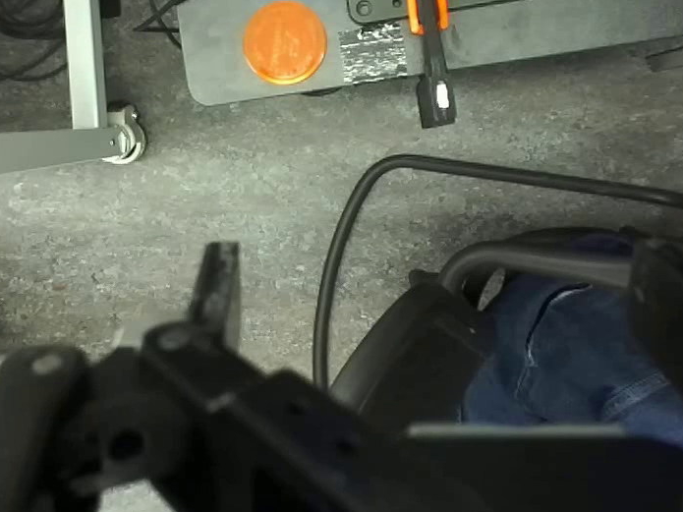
**Question:** How broad is the orange disc at column 286, row 40?
a: 1.1 centimeters
b: 2.0 centimeters
c: 3.8 centimeters
d: 7.1 centimeters
**Answer:** d: 7.1 centimeters

